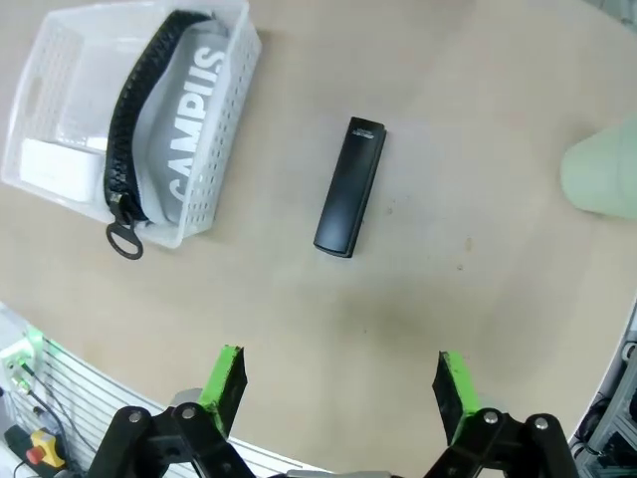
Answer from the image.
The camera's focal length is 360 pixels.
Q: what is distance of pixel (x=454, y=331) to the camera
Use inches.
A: Around 12.3 inches.
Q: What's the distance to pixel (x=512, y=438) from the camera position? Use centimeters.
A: Around 8.7 centimeters.
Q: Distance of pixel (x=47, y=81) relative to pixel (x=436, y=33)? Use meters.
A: Around 0.448 meters.
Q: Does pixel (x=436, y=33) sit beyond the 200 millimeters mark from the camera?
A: Yes.
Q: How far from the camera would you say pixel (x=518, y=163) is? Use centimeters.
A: Around 28.8 centimeters.
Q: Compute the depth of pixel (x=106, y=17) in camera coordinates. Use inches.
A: Around 10.9 inches.
